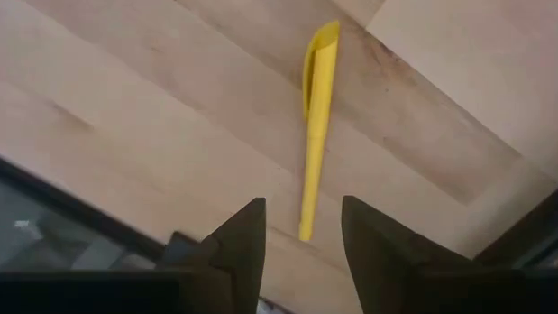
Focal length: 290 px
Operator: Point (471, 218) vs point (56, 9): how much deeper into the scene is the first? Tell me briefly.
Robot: Estimated 4.4 cm.
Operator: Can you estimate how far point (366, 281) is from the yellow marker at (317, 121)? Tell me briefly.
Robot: Straight line: 10.3 cm.
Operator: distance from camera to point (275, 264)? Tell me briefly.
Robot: Roughly 22.4 cm from the viewpoint.
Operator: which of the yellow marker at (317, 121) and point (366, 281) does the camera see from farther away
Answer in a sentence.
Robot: The yellow marker at (317, 121) is deeper.
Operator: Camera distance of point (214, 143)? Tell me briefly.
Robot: 18.7 cm or so.
